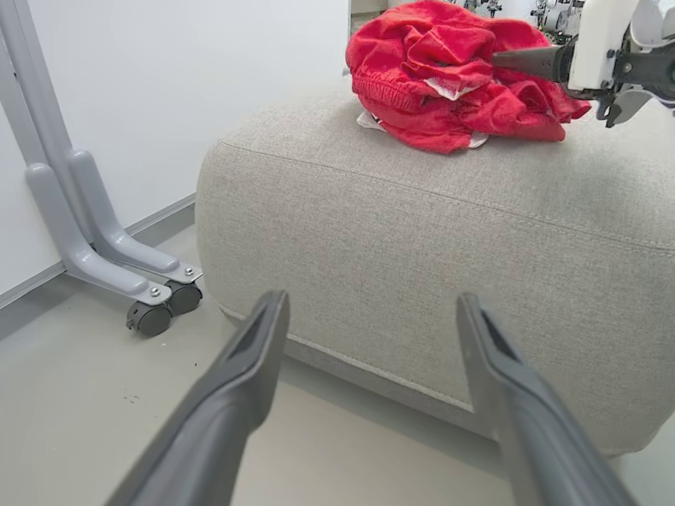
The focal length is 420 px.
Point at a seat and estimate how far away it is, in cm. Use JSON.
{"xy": [463, 246], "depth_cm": 35.9}
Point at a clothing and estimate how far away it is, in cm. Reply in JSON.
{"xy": [454, 74], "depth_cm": 36.0}
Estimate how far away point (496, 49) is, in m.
0.386
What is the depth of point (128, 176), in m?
0.741
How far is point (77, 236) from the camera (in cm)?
66.4
